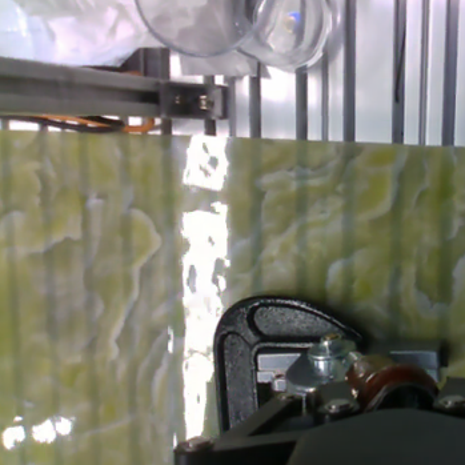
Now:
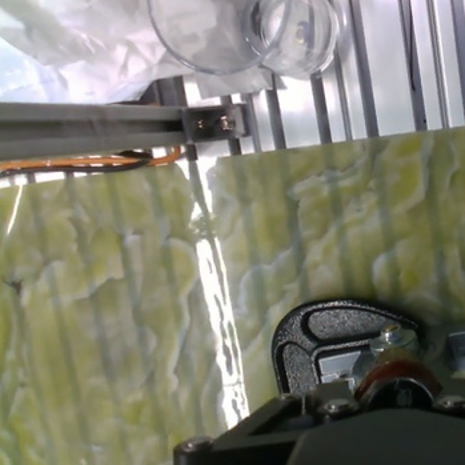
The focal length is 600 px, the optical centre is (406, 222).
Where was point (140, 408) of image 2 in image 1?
[77, 372]
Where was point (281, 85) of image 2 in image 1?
[266, 74]
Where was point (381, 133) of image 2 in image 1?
[357, 139]
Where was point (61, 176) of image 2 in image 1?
[35, 128]
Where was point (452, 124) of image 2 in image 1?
[428, 142]
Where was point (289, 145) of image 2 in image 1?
[264, 135]
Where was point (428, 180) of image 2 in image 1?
[396, 194]
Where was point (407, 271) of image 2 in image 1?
[361, 280]
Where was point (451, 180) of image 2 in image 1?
[418, 197]
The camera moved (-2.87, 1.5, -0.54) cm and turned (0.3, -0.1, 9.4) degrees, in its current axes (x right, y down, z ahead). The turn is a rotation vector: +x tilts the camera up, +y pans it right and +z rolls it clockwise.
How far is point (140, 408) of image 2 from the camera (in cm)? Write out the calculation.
Same point in image 1: (77, 372)
Lens distortion: small
Corrected for the turn = (77, 372) rotated by (-0.3, 0.1, -9.4) degrees = (107, 427)
Parallax in x = 107 − 140 = -33 px
Pixels from centre = 107 − 406 = -299 px
Depth = (focal length × move right − pixels from centre × move ahead) ÷ parallax = (600 × (-2.87) − (-299) × (-0.54)) ÷ (-33) = (-1722 − 161.46) ÷ (-33) = -1883.46 ÷ (-33) = 57.1 cm
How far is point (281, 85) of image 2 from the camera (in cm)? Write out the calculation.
Same point in image 1: (266, 74)
Lens distortion: small
Corrected for the turn = (266, 74) rotated by (-0.3, 0.1, -9.4) degrees = (245, 102)
Parallax in x = 245 − 281 = -36 px
Pixels from centre = 245 − 406 = -161 px
Depth = (focal length × move right − pixels from centre × move ahead) ÷ parallax = (600 × (-2.87) − (-161) × (-0.54)) ÷ (-36) = (-1722 − 86.94) ÷ (-36) = -1808.94 ÷ (-36) = 50.2 cm
